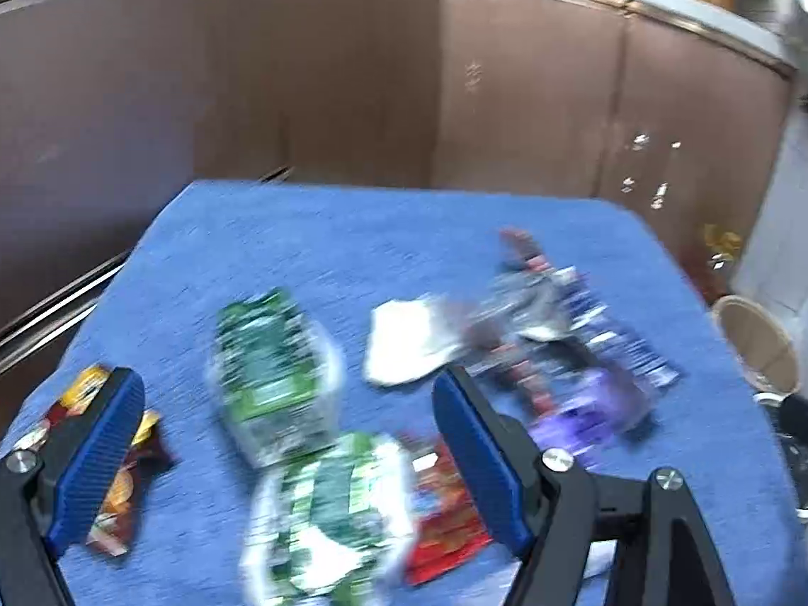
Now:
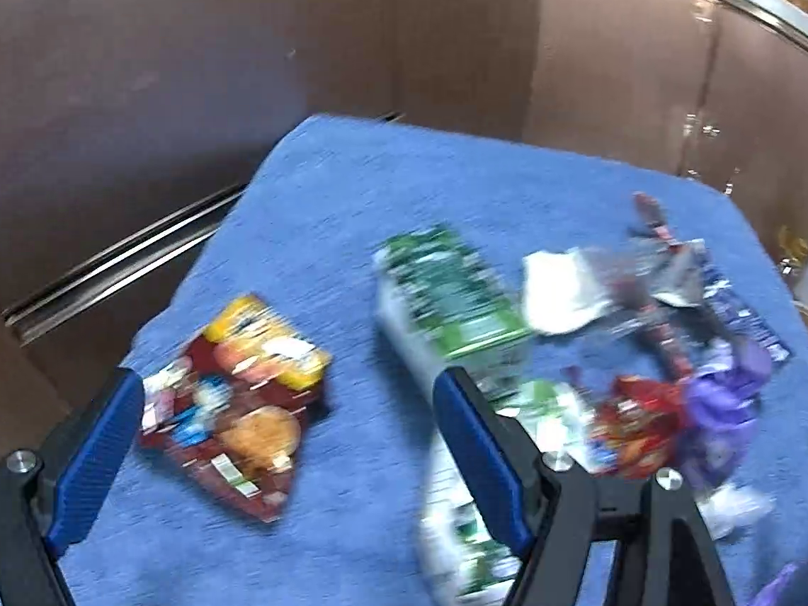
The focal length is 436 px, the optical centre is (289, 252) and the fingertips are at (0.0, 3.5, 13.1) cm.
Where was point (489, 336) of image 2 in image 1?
[279, 399]
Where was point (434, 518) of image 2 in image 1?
[250, 559]
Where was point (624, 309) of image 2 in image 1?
[475, 351]
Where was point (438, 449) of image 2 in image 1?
[260, 497]
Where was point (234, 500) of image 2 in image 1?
[93, 538]
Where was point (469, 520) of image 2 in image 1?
[282, 562]
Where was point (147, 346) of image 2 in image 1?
[31, 408]
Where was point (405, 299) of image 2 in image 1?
[221, 365]
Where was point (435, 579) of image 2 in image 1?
out of view
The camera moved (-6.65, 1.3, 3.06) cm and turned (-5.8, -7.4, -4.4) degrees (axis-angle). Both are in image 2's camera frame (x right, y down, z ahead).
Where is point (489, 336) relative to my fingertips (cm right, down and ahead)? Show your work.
In image 1: (279, 399)
Lens distortion: too large to triangulate
Depth ≈ 16.5 cm
Right of the camera ≈ 8.3 cm
Down from the camera ≈ 3.5 cm
Offset = (right, down, depth) − fingertips = (8.3, 3.5, 16.5) − (0.0, 3.5, 13.1) = (8.3, 0.0, 3.4) cm
Between the fingers? no
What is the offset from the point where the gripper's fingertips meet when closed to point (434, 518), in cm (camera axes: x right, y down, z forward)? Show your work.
In image 1: (250, 559)
Lens distortion: too large to triangulate
Depth ≈ 15.1 cm
Right of the camera ≈ 6.1 cm
Down from the camera ≈ 11.2 cm
Offset = (right, down, depth) − fingertips = (6.1, 11.2, 15.1) − (0.0, 3.5, 13.1) = (6.1, 7.7, 2.0) cm
Between the fingers? no
